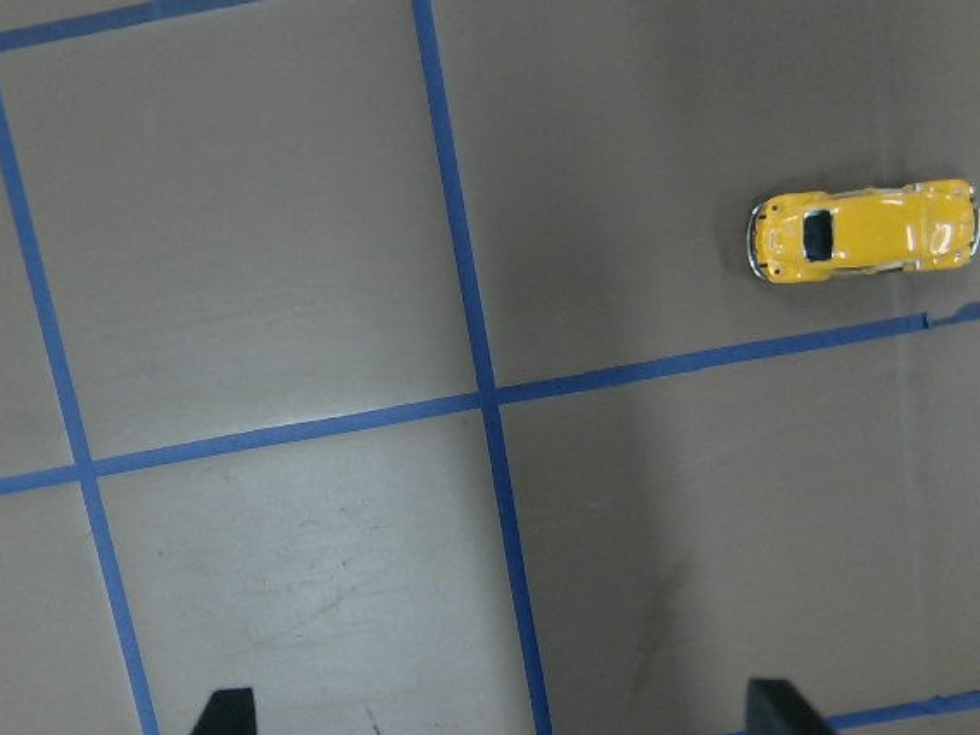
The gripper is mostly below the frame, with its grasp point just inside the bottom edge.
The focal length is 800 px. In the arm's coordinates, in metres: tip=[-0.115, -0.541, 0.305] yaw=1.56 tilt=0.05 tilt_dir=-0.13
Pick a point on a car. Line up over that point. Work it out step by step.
Car: pixel (804, 237)
Spot straight below the gripper: (457, 434)
Offset right in the image: about 0.185 m
Offset up in the image: about 0.110 m
Image right, in the arm's axes = (cos(yaw), sin(yaw)) = (cos(1.56), sin(1.56)) = (0.011, 1.000)
Image up, in the arm's axes = (-sin(yaw), cos(yaw)) = (-1.000, 0.011)
Move = offset right * image right + offset up * image up = 0.185 * (0.011, 1.000) + 0.110 * (-1.000, 0.011) = (-0.108, 0.186) m
Target = tip + move = (-0.115, -0.541) + (-0.108, 0.186) = (-0.223, -0.355) m
Distance to move = sqrt((-0.108)^2 + 0.186^2) = 0.215 m
Lined up already (within 0.02 m)? 0.215 >= 0.02, so no
